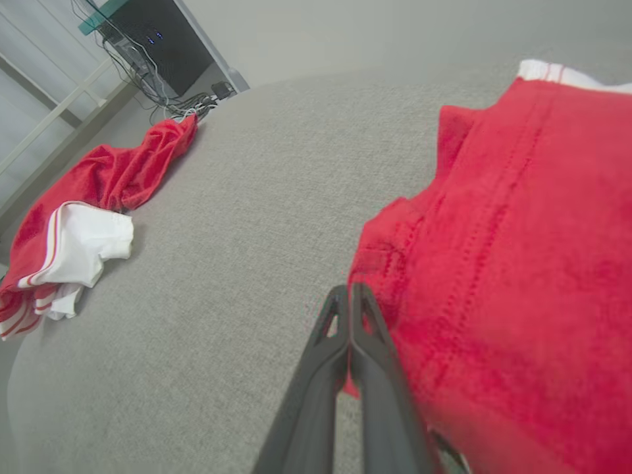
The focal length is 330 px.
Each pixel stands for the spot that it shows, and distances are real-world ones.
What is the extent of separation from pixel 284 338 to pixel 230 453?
5.7cm

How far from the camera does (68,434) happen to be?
22.1cm

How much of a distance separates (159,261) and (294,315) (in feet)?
0.539

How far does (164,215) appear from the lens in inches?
12.98

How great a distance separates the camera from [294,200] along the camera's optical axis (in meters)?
0.233

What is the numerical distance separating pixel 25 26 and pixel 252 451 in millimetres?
2811

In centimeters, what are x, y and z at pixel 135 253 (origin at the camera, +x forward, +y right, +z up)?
(31.4, -16.7, -1.6)

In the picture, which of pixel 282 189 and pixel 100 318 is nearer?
pixel 282 189

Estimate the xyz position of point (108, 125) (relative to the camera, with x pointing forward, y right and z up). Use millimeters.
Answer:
(2306, -1369, 736)

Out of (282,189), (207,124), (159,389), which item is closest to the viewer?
(159,389)

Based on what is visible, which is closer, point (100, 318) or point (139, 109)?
point (100, 318)

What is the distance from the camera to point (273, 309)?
180 millimetres

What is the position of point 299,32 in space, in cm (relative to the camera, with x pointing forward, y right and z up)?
(72.4, -3.2, 43.4)

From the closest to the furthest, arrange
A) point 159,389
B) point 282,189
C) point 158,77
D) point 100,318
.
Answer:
1. point 159,389
2. point 282,189
3. point 100,318
4. point 158,77

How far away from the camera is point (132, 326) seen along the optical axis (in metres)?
0.247

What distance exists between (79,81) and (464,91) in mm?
2744

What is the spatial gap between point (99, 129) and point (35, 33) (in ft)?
1.934

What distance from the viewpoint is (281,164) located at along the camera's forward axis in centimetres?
27.5

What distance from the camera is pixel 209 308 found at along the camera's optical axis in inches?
8.26

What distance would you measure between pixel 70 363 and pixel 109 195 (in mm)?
191

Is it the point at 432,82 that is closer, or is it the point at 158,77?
the point at 432,82

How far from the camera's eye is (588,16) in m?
0.412

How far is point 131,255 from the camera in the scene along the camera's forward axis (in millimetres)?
315
